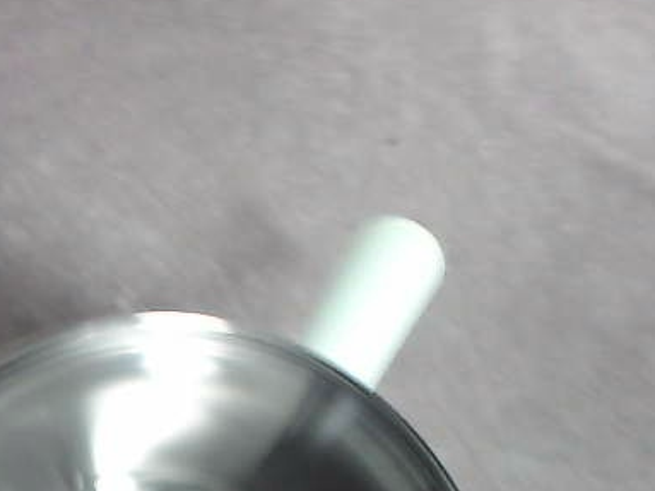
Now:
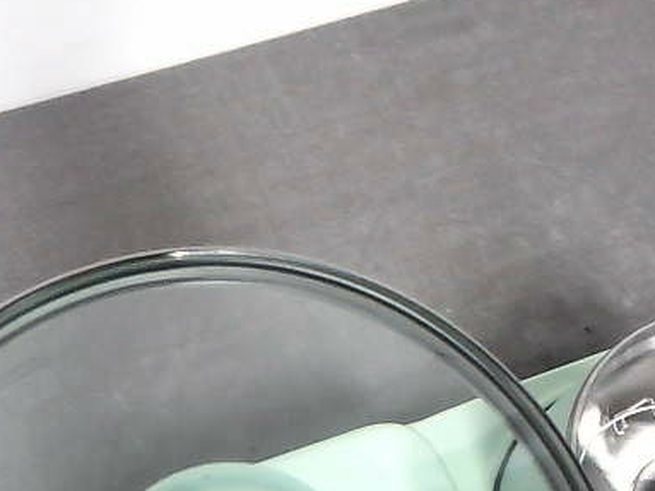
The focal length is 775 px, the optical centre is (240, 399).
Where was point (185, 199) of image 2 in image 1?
out of view
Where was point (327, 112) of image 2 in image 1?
out of view
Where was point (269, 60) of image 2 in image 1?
out of view
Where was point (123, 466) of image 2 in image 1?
out of view
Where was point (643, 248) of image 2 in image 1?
[133, 226]
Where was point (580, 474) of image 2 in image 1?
moved
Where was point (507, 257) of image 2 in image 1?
out of view
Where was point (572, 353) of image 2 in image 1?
hidden
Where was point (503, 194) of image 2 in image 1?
out of view
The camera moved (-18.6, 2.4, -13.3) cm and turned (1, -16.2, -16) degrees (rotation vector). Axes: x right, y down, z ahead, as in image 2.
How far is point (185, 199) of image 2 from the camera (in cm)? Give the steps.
In image 1: out of view, so can't triangulate
Estimated depth: about 52.0 cm
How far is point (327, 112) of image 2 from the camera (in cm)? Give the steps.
In image 1: out of view, so can't triangulate
Estimated depth: about 54.8 cm
